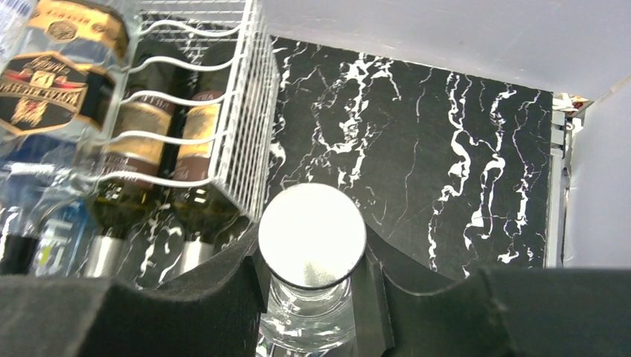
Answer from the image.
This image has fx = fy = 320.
Input: Seen from behind a backlit sign showing this photo, does the bottle located at 121,204 appear to the right or left of the silver cap located at 312,228?
Output: right
Input: Taking x to grow rightward, would the offset dx = x_centre - x_object for the bottle located at 121,204 be negative or positive?
Output: positive
Input: Making a collage where they overlap and the real depth order is kept, which of the silver cap located at 312,228 or the bottle located at 121,204 goes behind?
Output: the bottle
